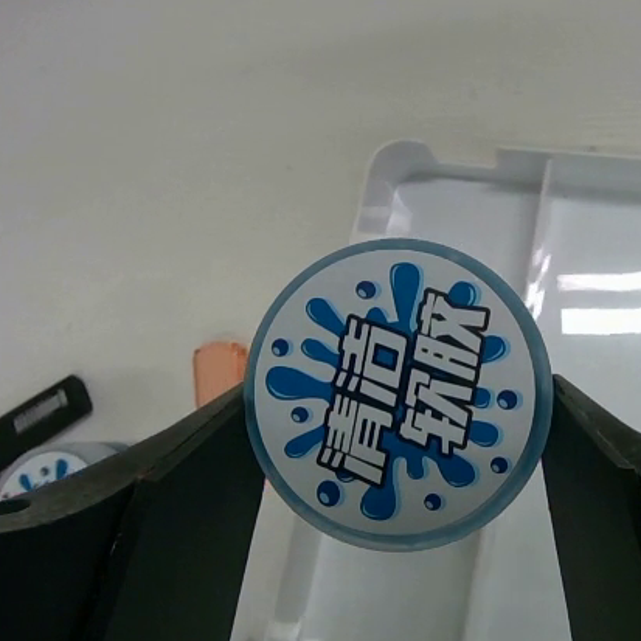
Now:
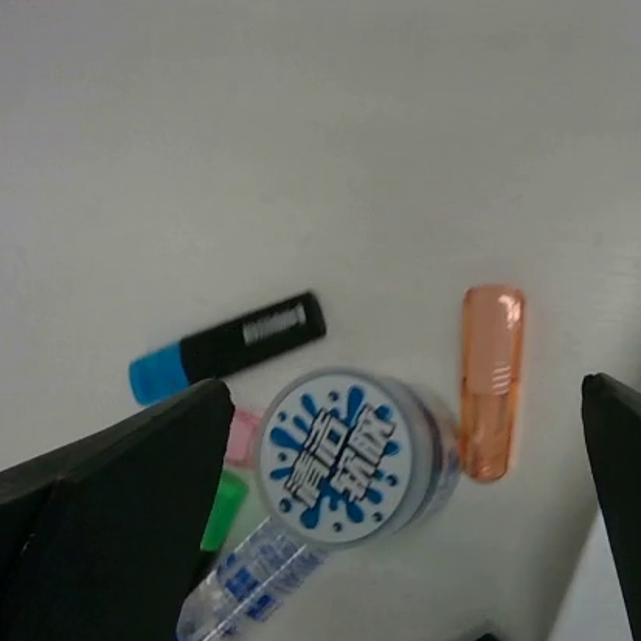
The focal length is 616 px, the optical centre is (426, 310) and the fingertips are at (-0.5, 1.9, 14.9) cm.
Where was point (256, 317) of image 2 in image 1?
[24, 408]
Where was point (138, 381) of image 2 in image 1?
out of view
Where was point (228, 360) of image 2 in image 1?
[5, 452]
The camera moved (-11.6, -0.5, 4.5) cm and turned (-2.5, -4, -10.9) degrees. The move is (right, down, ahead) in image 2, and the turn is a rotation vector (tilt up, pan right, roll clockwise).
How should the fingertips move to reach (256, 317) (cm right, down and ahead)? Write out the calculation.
In image 1: (24, 408)
Lens distortion: small
With the camera's turn undone = (24, 408) rotated by (2.5, 4, 10.9) degrees = (76, 307)
Shift in x = 76 - 256 = -180 px
Pixels from centre = 76 - 426 = -350 px
Depth = (focal length * move right - pixels from centre * move ahead) / shift = (616 * (-11.6) - (-350) * 4.5) / (-180) = (-7145.6 - (-1575)) / (-180) = -5570.6 / (-180) = 30.9 cm
Right of the camera = (x - centre x) * depth / focal length = (256 - 426) * 30.9 / 616 = -8.5 cm
Down from the camera = (y - centre y) * depth / focal length = (317 - 310) * 30.9 / 616 = 0.4 cm
From the fingertips = (right, down, depth) - fingertips = (-8.5, 0.4, 30.9) - (-0.5, 1.9, 14.9) = (-8.0, -1.5, 16.0) cm
Would the fingertips close on that exact spot? no
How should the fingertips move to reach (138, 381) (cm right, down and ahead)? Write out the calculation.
In image 1: out of view, so can't triangulate
Estimated depth ≈ 30.8 cm
Right of the camera = (x - centre x) * depth / focal length = (138 - 426) * 30.8 / 616 = -14.4 cm
Down from the camera = (y - centre y) * depth / focal length = (381 - 310) * 30.8 / 616 = 3.6 cm
From the fingertips = (right, down, depth) - fingertips = (-14.4, 3.6, 30.8) - (-0.5, 1.9, 14.9) = (-13.9, 1.7, 15.9) cm
Would the fingertips close on that exact spot? no
